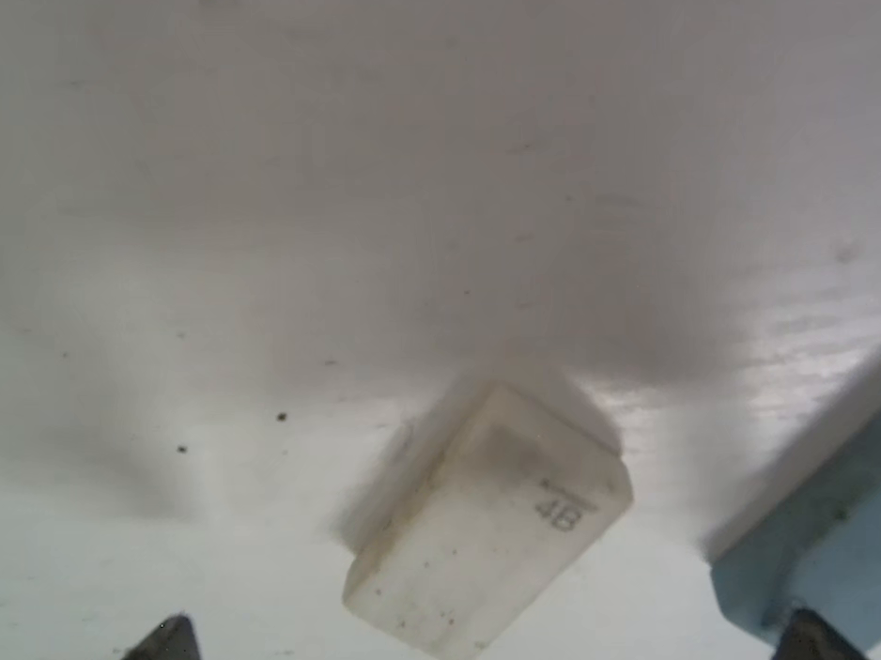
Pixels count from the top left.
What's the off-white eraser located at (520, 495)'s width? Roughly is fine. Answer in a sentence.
The off-white eraser located at (520, 495) measures 26mm across.
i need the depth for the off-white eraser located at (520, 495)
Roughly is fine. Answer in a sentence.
The distance between the lens and the off-white eraser located at (520, 495) is 91mm.
